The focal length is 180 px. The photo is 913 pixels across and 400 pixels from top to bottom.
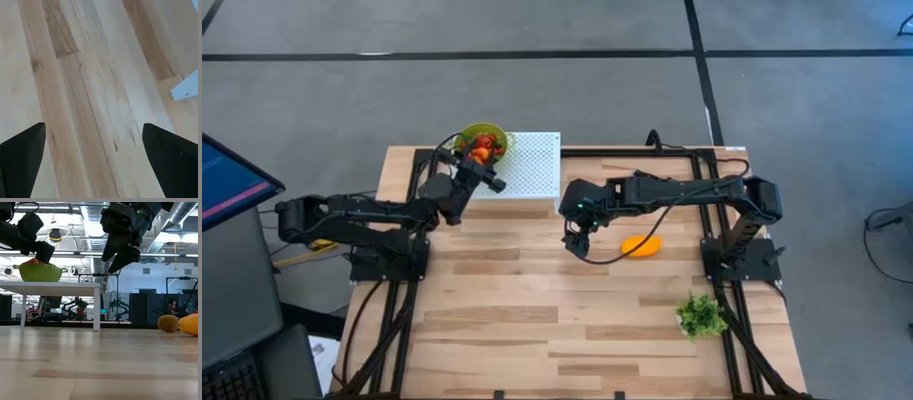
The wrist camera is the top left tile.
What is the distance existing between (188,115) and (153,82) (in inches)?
2.52

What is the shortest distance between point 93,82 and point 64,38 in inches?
3.60

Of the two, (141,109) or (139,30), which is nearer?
(141,109)

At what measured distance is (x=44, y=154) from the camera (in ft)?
0.829

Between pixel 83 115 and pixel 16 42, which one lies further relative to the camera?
pixel 16 42

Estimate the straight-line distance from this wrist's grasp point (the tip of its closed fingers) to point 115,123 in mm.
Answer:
152

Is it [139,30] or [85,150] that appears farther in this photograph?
[139,30]

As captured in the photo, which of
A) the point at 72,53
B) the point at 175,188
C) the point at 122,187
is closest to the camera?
the point at 175,188

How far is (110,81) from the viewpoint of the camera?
272 millimetres

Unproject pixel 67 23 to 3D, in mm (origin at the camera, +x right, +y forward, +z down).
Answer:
(-53, 298, -128)

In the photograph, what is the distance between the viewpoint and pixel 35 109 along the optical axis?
0.880 ft

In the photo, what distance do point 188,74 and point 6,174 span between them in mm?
270

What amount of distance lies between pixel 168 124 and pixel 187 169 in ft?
0.627

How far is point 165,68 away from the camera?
0.272m

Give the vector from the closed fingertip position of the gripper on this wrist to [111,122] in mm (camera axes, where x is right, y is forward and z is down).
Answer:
(19, 149, 15)

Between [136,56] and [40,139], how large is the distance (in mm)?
223

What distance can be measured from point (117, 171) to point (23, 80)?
20.1cm

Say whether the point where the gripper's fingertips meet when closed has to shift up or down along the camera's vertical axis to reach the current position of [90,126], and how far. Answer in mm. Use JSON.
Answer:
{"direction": "down", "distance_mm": 20}

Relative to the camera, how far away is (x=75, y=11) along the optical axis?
0.990 feet

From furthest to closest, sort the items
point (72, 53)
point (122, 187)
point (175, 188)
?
point (72, 53) > point (122, 187) > point (175, 188)

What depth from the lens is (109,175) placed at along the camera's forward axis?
0.244 metres

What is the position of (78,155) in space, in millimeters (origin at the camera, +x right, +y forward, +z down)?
(-30, 251, 81)

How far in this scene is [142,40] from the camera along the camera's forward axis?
0.930 feet

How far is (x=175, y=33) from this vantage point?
28.3 centimetres

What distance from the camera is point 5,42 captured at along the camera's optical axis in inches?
11.70

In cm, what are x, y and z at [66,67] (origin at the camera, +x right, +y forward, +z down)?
(-5.2, 28.1, -5.0)

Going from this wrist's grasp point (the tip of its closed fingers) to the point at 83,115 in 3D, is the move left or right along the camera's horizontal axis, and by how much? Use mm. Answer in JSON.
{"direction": "left", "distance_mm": 21}
